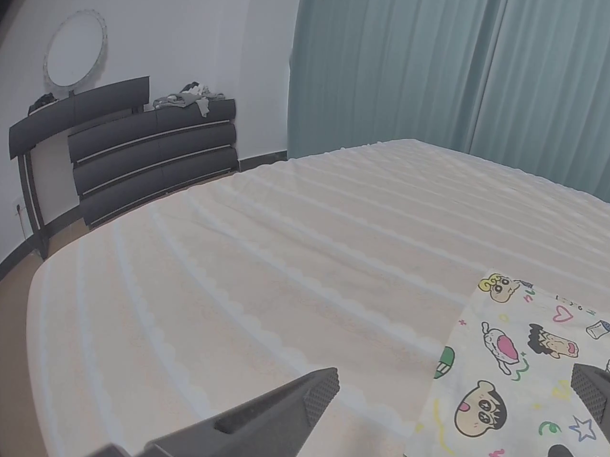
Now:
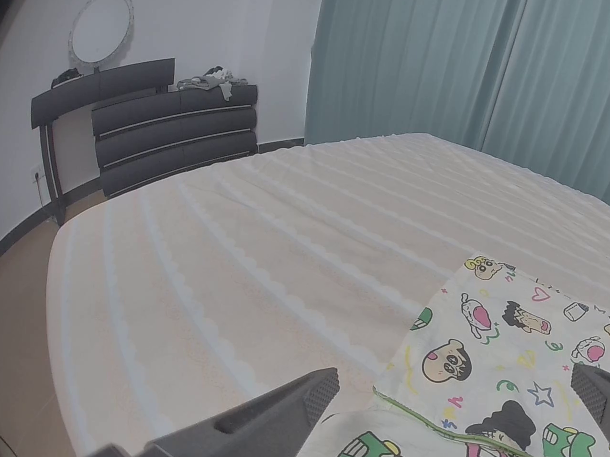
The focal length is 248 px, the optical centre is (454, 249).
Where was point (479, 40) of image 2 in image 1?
[461, 41]
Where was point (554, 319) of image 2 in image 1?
[579, 339]
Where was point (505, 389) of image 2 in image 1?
[548, 432]
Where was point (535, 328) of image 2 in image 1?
[562, 352]
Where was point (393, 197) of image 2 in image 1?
[388, 213]
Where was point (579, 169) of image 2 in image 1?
[570, 166]
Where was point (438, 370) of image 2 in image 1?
[472, 423]
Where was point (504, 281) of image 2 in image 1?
[524, 301]
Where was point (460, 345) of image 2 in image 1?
[490, 386]
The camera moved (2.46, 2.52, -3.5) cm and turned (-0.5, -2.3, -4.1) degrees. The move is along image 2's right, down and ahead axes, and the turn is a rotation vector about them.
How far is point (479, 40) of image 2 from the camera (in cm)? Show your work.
In image 1: (461, 41)
Lens distortion: too large to triangulate
Depth ~ 119.0 cm
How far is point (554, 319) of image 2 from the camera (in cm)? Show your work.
In image 1: (579, 339)
Lens distortion: too large to triangulate
Depth ~ 28.8 cm
